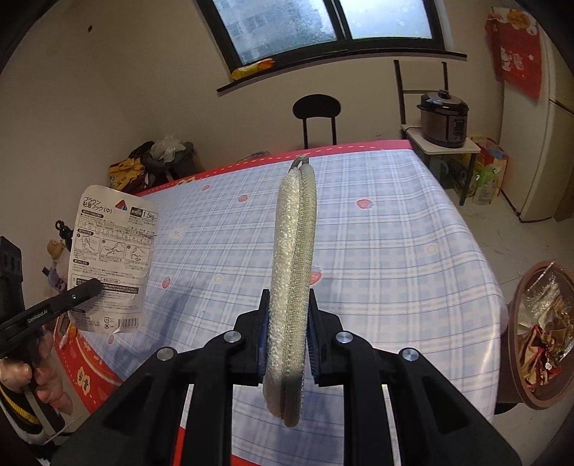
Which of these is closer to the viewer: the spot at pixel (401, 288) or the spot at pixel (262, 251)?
the spot at pixel (401, 288)
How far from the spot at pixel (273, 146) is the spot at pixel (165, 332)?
approximately 129.7cm
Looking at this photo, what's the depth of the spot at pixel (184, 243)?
approximately 46.5cm
